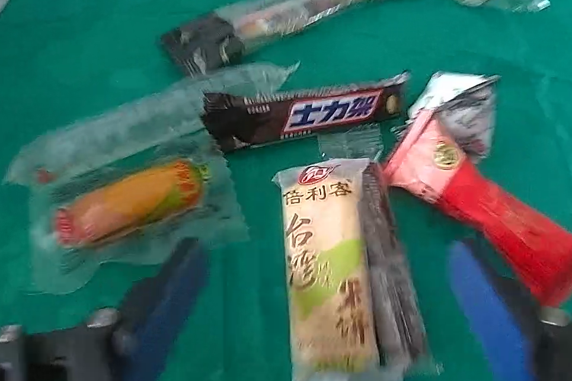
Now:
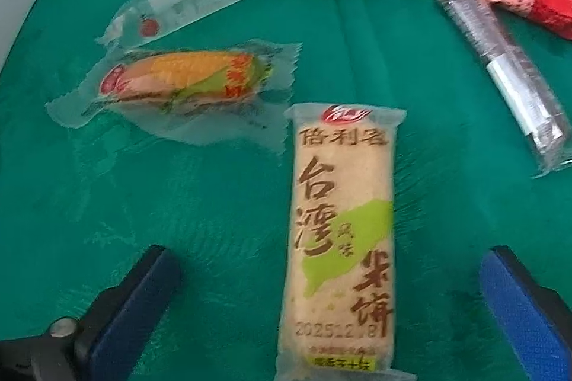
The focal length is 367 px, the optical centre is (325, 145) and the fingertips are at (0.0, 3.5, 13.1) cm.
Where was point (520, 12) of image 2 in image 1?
[423, 199]
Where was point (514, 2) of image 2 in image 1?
[417, 191]
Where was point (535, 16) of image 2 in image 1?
[438, 206]
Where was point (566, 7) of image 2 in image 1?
[474, 205]
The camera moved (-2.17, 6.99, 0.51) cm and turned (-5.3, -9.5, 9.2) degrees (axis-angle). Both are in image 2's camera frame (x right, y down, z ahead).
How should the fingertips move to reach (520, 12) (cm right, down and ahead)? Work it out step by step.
Match in image 1: (423, 199)
Lens distortion: too large to triangulate
Depth ≈ 16.1 cm
Right of the camera ≈ 10.0 cm
Down from the camera ≈ -6.8 cm
Offset = (right, down, depth) − fingertips = (10.0, -6.8, 16.1) − (0.0, 3.5, 13.1) = (10.0, -10.3, 3.0) cm
Would the fingertips close on that exact spot? no
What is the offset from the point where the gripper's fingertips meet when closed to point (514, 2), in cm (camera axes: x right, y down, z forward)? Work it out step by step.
Match in image 1: (417, 191)
Lens distortion: too large to triangulate
Depth ≈ 15.7 cm
Right of the camera ≈ 9.5 cm
Down from the camera ≈ -7.2 cm
Offset = (right, down, depth) − fingertips = (9.5, -7.2, 15.7) − (0.0, 3.5, 13.1) = (9.5, -10.7, 2.6) cm
Would the fingertips close on that exact spot? no
